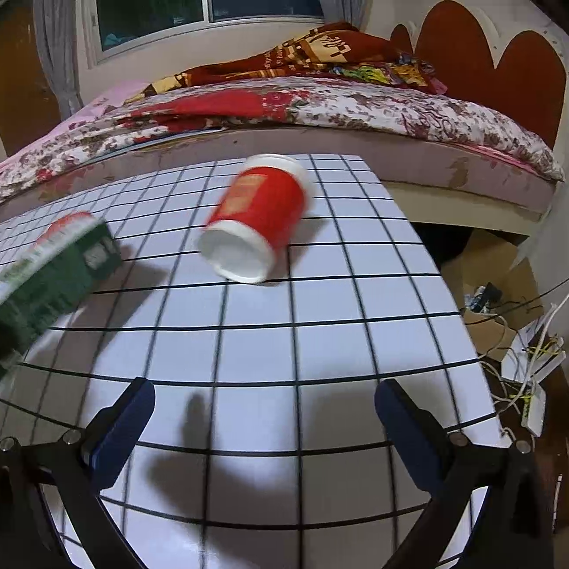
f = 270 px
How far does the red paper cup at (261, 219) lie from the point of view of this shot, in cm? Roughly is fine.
About 16 cm.
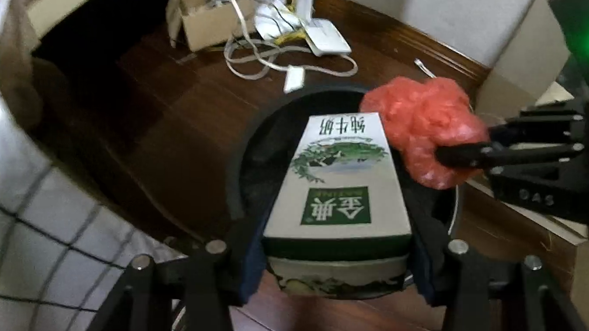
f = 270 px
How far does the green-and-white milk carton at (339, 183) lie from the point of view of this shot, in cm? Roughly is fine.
About 11 cm.
